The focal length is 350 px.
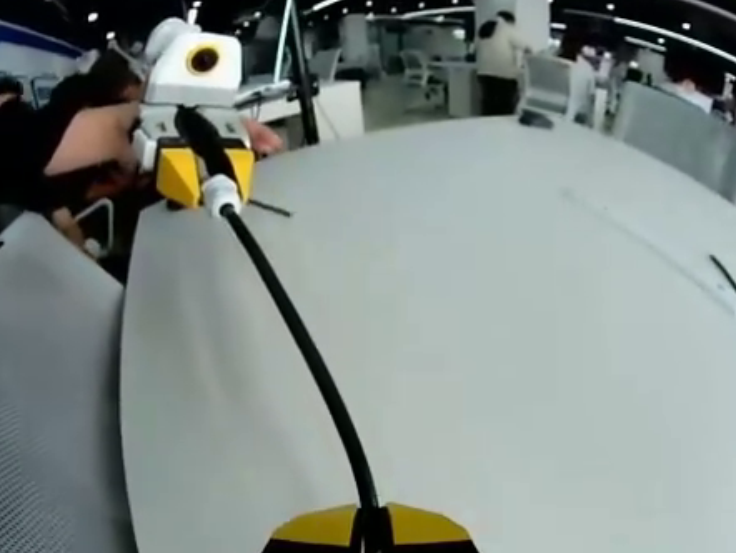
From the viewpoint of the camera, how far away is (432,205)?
42.7cm

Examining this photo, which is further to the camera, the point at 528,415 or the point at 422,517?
the point at 528,415

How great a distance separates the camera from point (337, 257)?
0.35 m

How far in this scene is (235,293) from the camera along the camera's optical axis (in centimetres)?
32.0

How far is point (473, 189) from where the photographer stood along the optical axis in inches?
18.31

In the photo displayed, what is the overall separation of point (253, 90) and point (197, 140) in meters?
0.47

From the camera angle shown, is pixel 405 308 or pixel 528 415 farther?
pixel 405 308

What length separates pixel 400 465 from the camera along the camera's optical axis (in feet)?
0.58

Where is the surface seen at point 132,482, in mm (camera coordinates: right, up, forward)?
(-160, -131, 168)

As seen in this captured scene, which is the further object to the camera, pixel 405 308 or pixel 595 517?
pixel 405 308

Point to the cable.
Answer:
(312, 353)

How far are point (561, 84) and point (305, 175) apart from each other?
98.84 inches

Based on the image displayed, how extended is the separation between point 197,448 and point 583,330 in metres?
0.30

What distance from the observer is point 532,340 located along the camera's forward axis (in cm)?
24.3

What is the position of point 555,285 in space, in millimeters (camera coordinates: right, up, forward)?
(170, -3, 291)

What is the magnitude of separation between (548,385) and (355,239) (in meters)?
0.24

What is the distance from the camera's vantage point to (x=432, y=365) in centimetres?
23.3

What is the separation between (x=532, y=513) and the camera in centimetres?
14.2
